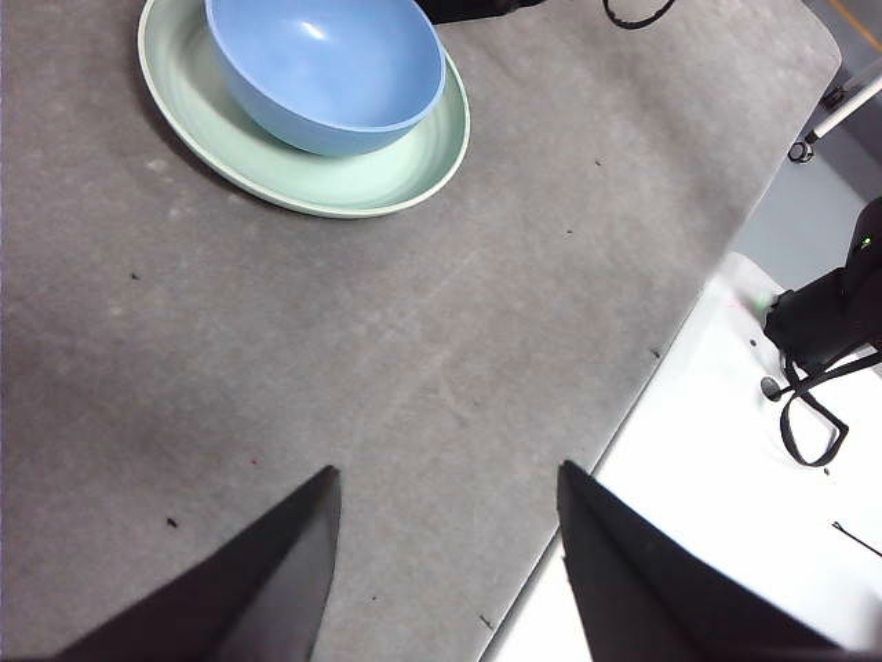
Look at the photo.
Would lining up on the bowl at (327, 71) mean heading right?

Nope

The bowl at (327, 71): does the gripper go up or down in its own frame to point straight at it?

Shift up.

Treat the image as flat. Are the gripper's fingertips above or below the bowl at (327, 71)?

The gripper's fingertips appear below the bowl at (327, 71) in the image.

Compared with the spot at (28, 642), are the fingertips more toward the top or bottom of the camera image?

The fingertips are nearer the top of the camera image than the spot at (28, 642).

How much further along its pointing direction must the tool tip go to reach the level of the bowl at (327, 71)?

The bowl at (327, 71) is 34.5 cm ahead.

